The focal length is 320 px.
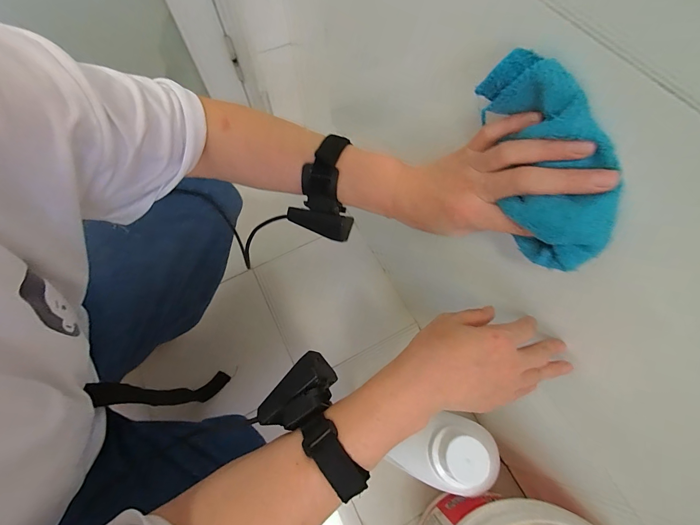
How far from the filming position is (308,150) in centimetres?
30.3

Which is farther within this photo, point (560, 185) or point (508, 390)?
point (508, 390)

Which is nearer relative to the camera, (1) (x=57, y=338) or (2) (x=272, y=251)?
(1) (x=57, y=338)

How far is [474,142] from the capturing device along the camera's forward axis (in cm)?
25.9

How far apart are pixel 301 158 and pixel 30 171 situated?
0.191 m

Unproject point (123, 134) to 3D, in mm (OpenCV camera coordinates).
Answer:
(-169, -95, 237)

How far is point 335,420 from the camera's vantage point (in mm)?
244

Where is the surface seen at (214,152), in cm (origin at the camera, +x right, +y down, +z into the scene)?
(-13.5, -10.9, 31.6)

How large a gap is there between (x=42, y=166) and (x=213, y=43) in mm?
640

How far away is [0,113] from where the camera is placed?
182mm

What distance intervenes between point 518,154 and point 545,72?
49 mm

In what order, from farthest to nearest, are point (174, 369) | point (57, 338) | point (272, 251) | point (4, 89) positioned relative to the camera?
point (272, 251), point (174, 369), point (57, 338), point (4, 89)

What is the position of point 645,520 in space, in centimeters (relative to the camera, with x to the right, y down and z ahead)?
(29.2, 25.5, 31.4)

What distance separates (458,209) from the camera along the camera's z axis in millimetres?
260

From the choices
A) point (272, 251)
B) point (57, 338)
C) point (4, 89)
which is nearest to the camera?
point (4, 89)

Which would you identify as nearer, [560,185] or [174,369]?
[560,185]

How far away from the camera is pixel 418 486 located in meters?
0.589

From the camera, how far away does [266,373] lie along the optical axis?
68.1cm

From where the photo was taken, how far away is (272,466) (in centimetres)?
23.6

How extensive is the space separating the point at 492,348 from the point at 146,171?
32.7cm

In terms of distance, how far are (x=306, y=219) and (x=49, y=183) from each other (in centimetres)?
20.8

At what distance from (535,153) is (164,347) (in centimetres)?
73.2

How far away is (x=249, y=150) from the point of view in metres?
0.308
